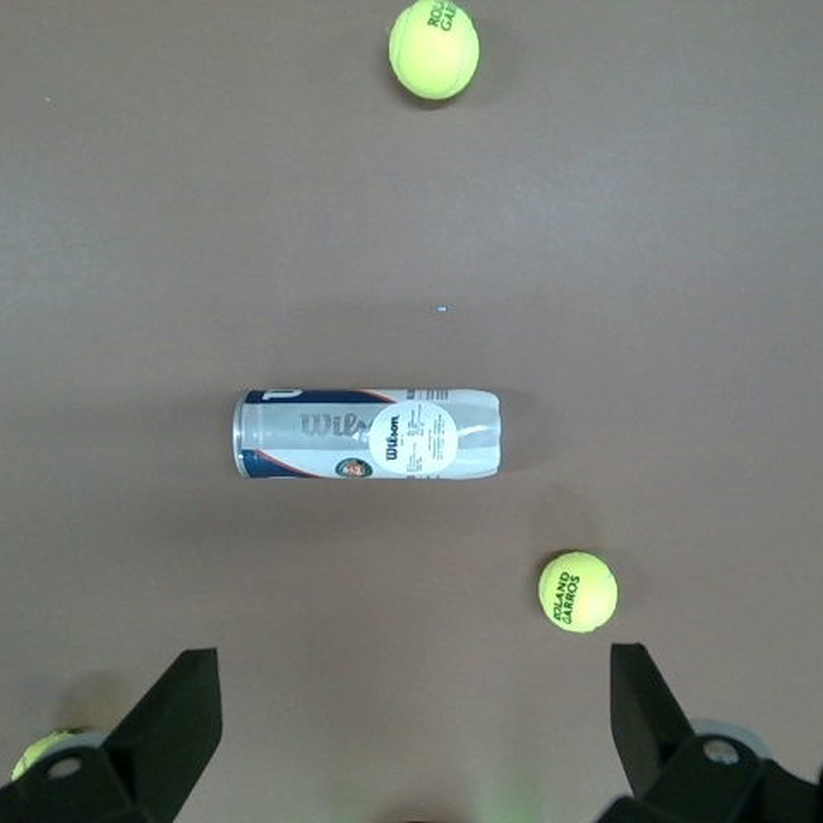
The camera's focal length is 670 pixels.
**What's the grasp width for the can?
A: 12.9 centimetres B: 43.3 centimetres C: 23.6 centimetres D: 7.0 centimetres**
D

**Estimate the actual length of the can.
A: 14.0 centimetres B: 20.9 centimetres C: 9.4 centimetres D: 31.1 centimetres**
B

